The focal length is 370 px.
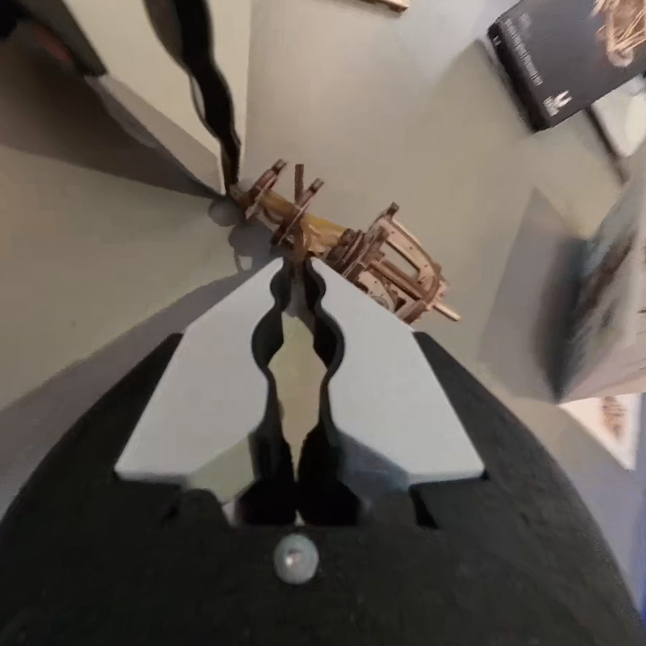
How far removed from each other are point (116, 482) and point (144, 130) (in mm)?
108

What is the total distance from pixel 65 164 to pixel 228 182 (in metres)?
0.060

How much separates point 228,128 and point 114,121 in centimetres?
4.8

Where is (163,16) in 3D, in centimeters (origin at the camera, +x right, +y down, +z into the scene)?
(-5.8, -11.1, 12.5)

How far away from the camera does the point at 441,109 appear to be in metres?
0.256

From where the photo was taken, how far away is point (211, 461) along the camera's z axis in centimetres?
6.6

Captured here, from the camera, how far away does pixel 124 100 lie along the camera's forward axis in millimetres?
104

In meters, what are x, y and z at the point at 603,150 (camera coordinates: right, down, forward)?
(0.285, -0.179, 0.391)

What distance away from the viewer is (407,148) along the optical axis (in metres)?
0.230

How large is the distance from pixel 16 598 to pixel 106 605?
0.015 m

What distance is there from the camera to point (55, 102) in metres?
0.128

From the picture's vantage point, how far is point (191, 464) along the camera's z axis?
0.214 feet

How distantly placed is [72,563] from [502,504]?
0.064 metres

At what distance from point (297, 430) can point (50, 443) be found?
0.089 meters

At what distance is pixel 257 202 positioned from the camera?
0.149 m

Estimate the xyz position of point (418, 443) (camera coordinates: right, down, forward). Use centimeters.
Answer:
(1.7, 2.2, 7.1)

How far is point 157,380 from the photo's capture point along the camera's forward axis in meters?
0.081

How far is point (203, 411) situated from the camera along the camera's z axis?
0.245 feet
